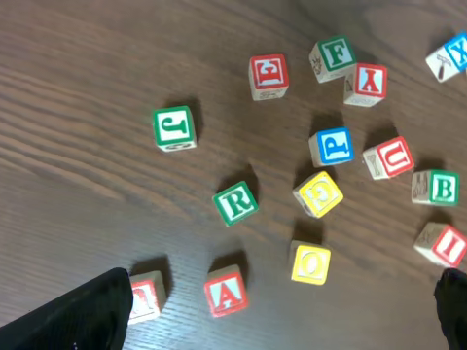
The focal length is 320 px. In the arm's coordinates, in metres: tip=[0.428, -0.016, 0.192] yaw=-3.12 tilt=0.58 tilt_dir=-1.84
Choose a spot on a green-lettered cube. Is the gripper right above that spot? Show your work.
Green-lettered cube: pixel (234, 200)
Going straight down, the gripper lands at: (240, 231)
Offset right in the picture ≈ -0.006 m
Offset up in the picture ≈ 0.028 m
Picture right, in the arm's axes = (cos(yaw), sin(yaw)) = (cos(-3.12), sin(-3.12)) = (-1.000, -0.022)
Picture up, in the arm's axes = (-sin(yaw), cos(yaw)) = (0.022, -1.000)
Move = offset right × picture right + offset up × picture up = -0.006 × (-1.000, -0.022) + 0.028 × (0.022, -1.000) = (0.007, -0.028) m
Goal = tip + move = (0.428, -0.016) + (0.007, -0.028) = (0.435, -0.044) m
Distance to move = √(0.007² + (-0.028)²) = 0.029 m
Lined up (within 0.02 m)? 0.029 ≥ 0.02, so no
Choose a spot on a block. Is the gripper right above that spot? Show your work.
Block: pixel (332, 56)
Going straight down, the gripper lands at: (240, 231)
Offset right in the picture ≈ 0.075 m
Offset up in the picture ≈ 0.157 m
Picture right, in the arm's axes = (cos(yaw), sin(yaw)) = (cos(-3.12), sin(-3.12)) = (-1.000, -0.022)
Picture up, in the arm's axes = (-sin(yaw), cos(yaw)) = (0.022, -1.000)
Move = offset right × picture right + offset up × picture up = 0.075 × (-1.000, -0.022) + 0.157 × (0.022, -1.000) = (-0.072, -0.159) m
Goal = tip + move = (0.428, -0.016) + (-0.072, -0.159) = (0.356, -0.175) m
Distance to move = √((-0.072)² + (-0.159)²) = 0.175 m
Lined up (within 0.02 m)? 0.175 ≥ 0.02, so no
